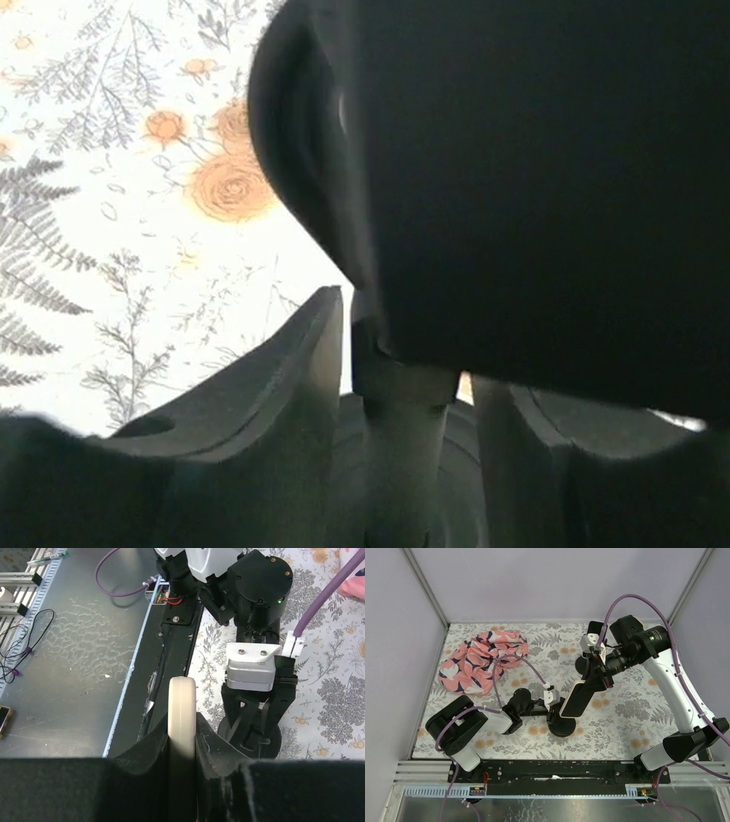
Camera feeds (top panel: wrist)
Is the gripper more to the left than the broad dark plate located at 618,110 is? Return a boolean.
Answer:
true
